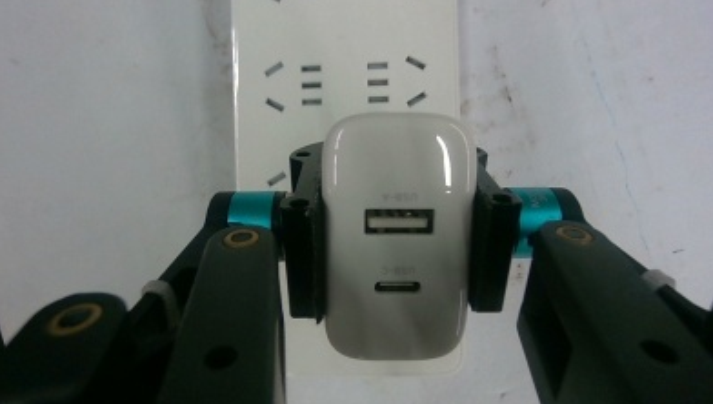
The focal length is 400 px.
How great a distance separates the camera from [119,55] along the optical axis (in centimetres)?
18.1

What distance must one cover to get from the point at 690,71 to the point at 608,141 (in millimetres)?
45

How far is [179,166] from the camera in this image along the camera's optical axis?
182mm

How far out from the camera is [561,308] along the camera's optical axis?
0.064 m

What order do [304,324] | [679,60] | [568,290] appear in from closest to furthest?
[568,290] < [304,324] < [679,60]

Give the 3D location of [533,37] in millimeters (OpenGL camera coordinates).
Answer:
(78, 73, -173)

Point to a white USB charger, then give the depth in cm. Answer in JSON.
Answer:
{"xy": [399, 239], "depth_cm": 9.2}

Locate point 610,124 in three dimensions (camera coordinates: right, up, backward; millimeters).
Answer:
(111, 34, -173)

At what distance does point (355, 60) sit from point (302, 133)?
3.4cm

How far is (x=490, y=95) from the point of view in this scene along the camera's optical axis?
17.4 cm

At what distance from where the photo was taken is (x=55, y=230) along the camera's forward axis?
186mm

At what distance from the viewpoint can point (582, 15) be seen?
0.172 metres

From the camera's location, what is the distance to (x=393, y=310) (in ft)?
0.312

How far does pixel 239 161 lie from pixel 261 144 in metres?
0.011

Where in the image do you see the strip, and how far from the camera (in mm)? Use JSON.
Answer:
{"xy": [344, 53], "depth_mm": 147}

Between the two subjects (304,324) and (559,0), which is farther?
(559,0)

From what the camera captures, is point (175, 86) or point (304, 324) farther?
point (175, 86)

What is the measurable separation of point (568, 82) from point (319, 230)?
143 mm

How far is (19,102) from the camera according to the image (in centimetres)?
18.4
